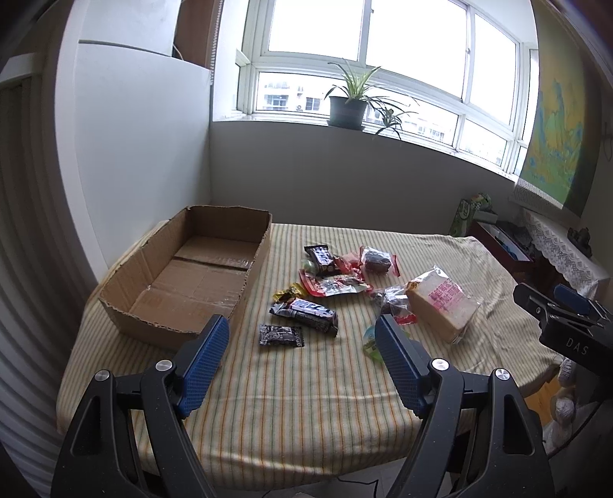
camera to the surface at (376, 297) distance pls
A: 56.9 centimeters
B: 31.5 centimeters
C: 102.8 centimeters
B: 31.5 centimeters
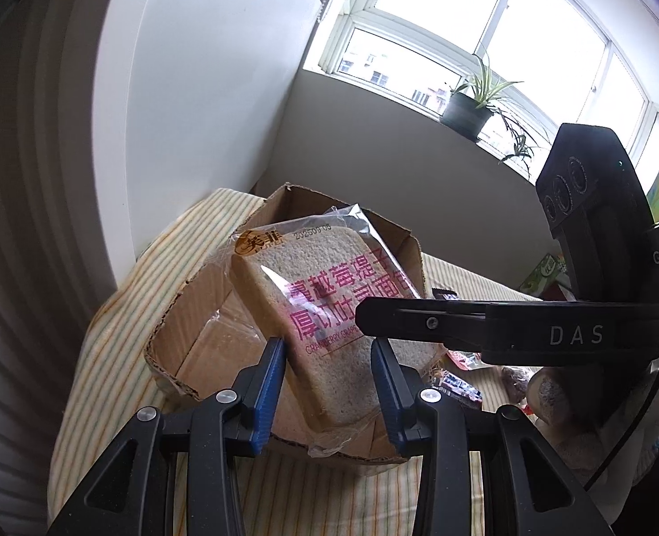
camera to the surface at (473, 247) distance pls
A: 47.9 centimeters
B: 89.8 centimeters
B: 89.8 centimeters
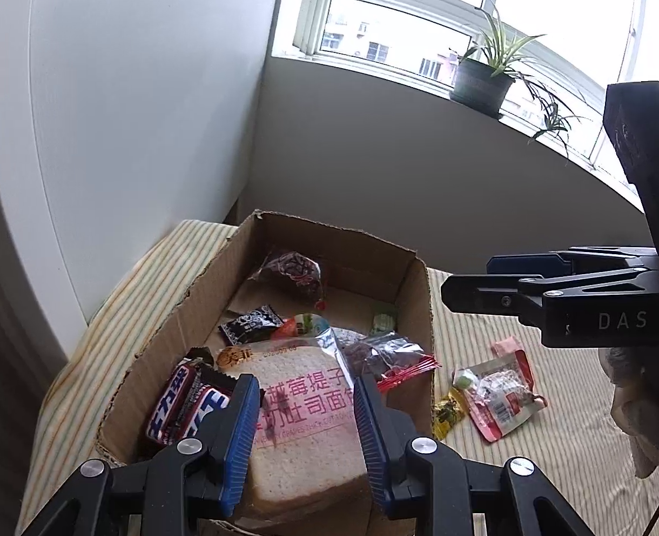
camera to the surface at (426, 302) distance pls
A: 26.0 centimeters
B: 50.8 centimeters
A: 26.0 centimeters
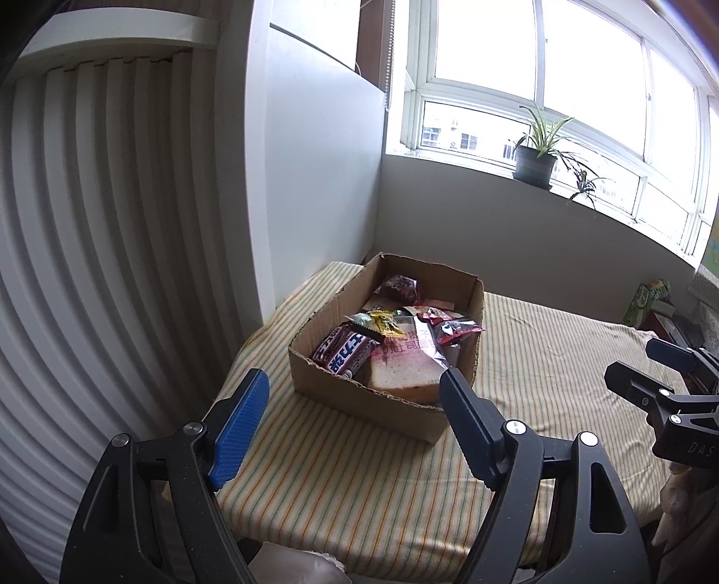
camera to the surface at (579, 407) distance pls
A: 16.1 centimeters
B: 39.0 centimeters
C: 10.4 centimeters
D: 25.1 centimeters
D: 25.1 centimeters
